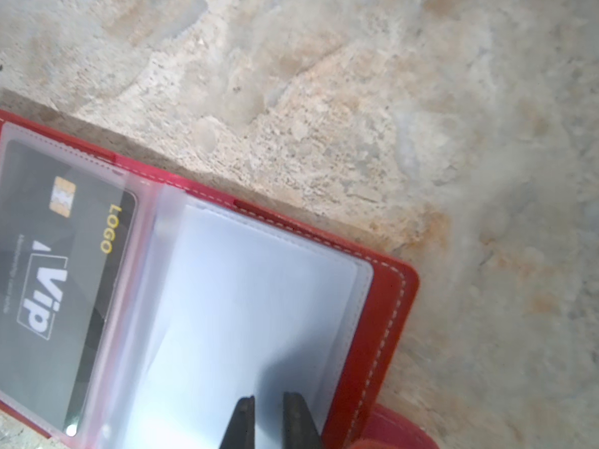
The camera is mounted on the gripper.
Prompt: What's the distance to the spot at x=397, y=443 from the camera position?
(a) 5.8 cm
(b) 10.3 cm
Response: b

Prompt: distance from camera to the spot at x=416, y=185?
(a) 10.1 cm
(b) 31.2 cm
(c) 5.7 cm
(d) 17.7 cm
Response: a

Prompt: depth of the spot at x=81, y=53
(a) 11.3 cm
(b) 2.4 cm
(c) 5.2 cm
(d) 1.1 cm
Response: a

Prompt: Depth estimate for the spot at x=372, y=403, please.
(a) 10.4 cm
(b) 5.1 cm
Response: a

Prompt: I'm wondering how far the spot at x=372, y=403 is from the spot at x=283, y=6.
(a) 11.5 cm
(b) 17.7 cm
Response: a

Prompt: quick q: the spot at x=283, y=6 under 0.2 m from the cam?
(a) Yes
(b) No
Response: a

